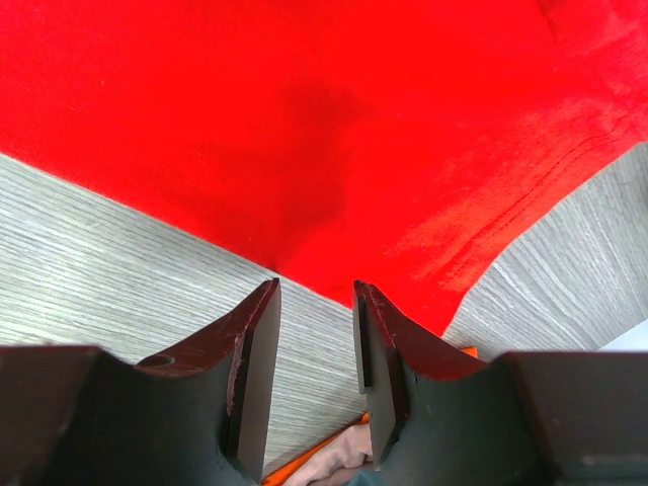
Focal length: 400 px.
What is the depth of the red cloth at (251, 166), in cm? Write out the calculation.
Physical size ≈ 20.3 cm
Endpoints: (35, 166), (602, 166)
Size in the image = 602 - 35 = 567 px
Depth = focal length * physical size / size in the image = 400 * 20.3 / 567 = 14.3 cm
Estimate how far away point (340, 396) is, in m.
0.248
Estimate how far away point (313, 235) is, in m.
0.152
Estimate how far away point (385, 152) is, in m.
0.137
